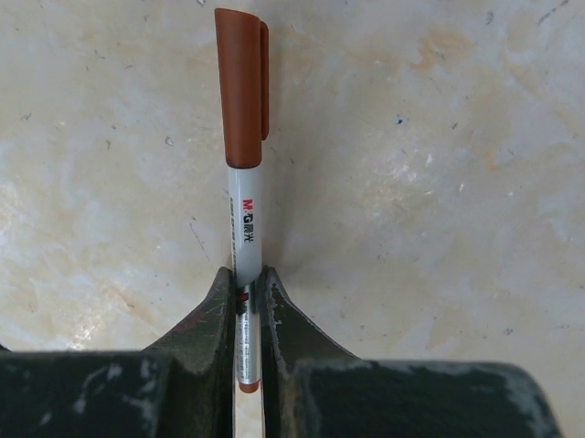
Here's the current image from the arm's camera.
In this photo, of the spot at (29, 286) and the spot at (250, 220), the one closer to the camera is the spot at (250, 220).
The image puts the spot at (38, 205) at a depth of 146 millimeters.
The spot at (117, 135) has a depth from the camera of 134 millimeters.
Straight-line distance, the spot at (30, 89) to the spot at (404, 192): 133 millimeters.
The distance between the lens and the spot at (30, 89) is 130 millimeters.
